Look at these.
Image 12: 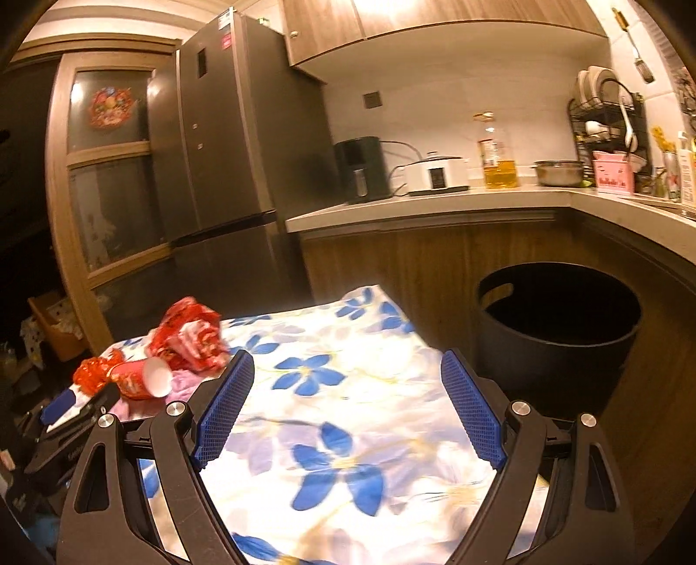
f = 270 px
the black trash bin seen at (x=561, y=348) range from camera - 6.4 inches
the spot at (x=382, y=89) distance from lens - 45.0 inches
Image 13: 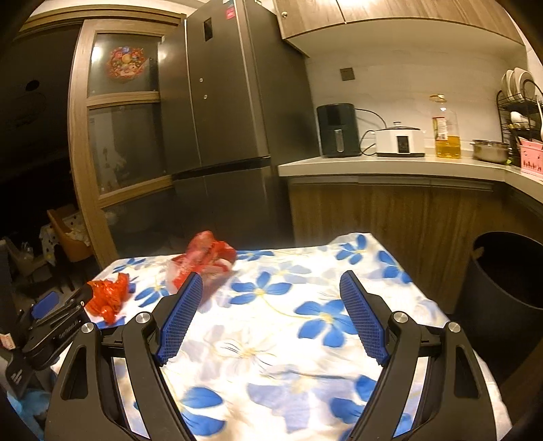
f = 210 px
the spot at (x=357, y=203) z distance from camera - 31.2 inches
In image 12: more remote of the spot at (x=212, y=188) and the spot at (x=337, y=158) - the spot at (x=337, y=158)
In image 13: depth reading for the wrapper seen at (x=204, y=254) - 12.0 inches
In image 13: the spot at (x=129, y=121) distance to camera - 39.1 inches
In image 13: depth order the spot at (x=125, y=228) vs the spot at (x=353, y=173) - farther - the spot at (x=125, y=228)
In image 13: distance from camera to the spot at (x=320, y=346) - 8.2 inches
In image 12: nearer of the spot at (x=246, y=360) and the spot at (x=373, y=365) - the spot at (x=246, y=360)
